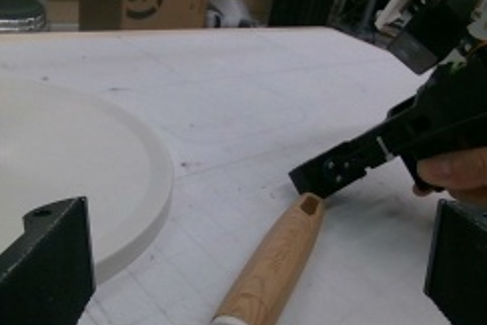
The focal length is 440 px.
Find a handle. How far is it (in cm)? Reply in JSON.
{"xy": [245, 317], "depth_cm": 16.2}
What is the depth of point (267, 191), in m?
0.273
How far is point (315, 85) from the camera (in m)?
0.465
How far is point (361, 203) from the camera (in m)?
0.285
